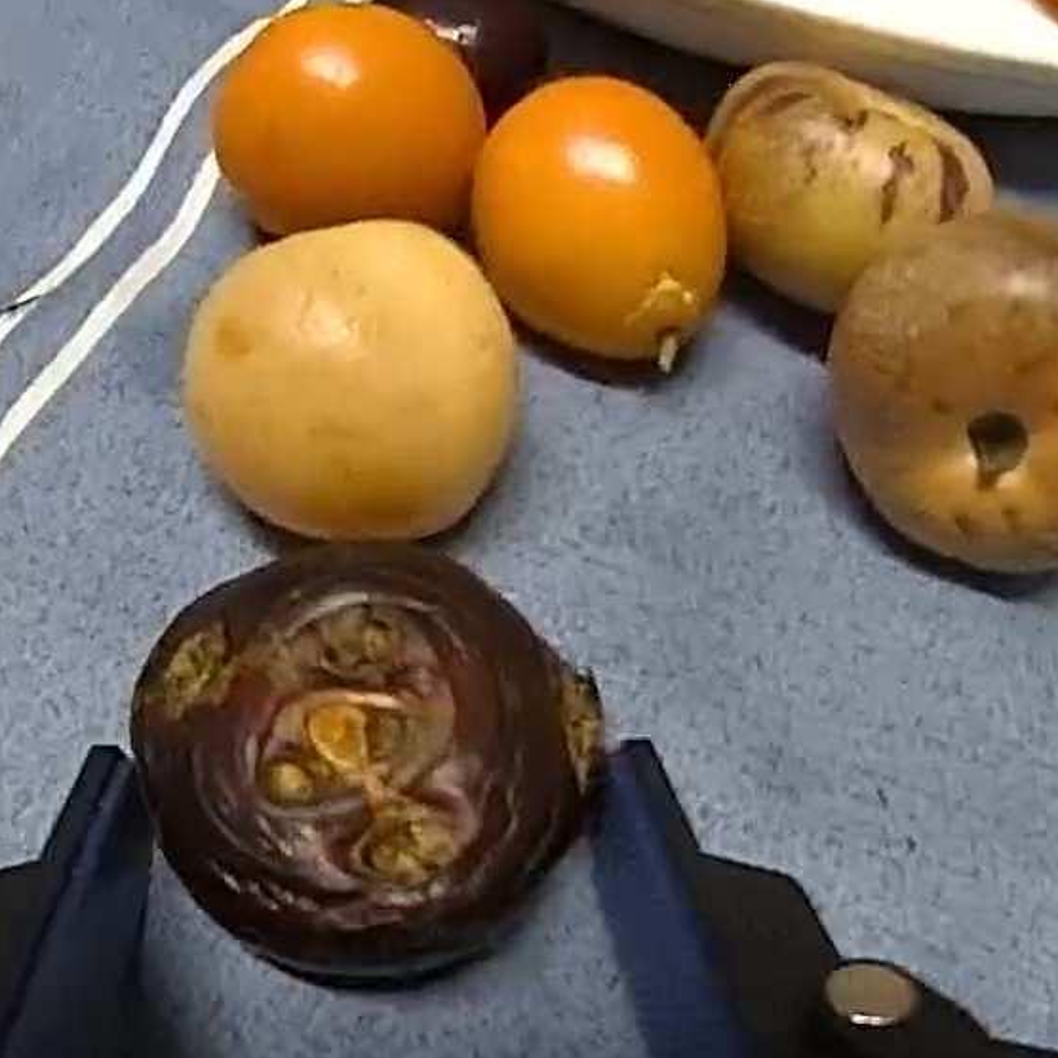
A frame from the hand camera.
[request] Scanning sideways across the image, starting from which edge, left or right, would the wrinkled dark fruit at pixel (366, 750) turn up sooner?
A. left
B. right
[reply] A
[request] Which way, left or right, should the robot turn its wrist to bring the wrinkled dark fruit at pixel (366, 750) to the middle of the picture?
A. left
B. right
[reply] A
